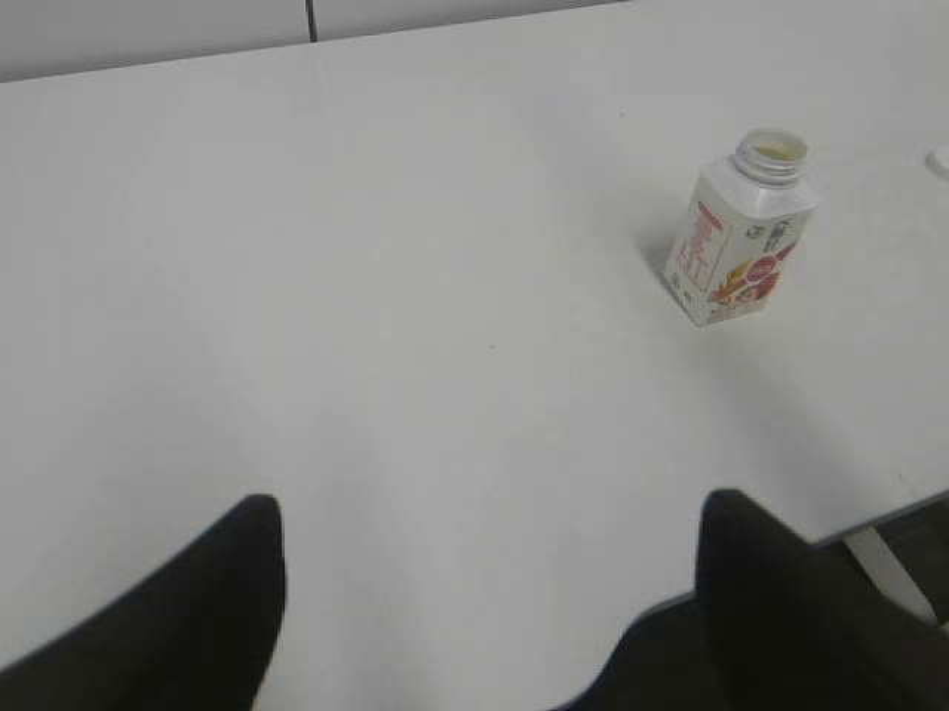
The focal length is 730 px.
the bottle @ (752, 206) grip opening (millimeters)	65
max dimension of the bottle @ (752, 206) (millimeters)	129
